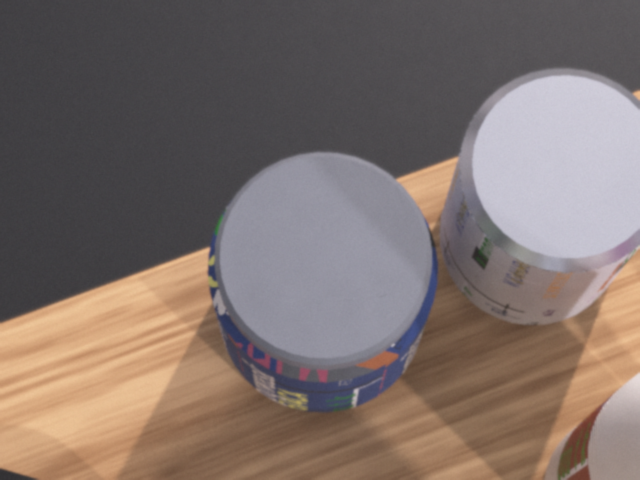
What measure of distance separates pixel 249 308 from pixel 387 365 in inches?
2.26

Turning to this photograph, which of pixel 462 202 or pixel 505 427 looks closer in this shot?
pixel 462 202

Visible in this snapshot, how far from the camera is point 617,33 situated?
1.451 meters

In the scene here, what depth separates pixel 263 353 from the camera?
24.81 inches

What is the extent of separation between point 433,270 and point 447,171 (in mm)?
107

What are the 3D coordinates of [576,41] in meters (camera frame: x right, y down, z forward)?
(0.207, -0.160, 1.449)

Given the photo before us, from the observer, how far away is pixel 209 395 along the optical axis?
717 mm

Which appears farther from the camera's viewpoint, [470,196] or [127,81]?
[127,81]

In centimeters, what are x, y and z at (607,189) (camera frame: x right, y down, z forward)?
(10.0, -1.8, 62.3)

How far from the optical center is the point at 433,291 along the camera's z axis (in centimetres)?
63.8

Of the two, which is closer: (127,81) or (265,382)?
(265,382)

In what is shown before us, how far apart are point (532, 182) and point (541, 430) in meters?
0.133

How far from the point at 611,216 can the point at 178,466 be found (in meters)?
0.205

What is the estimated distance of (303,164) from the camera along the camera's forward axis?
628mm

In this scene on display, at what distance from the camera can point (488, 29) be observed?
1451 millimetres

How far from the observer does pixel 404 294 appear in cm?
61.8

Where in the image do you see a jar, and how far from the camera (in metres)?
[322,281], 0.619 metres

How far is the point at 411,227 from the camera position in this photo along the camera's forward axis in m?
0.624
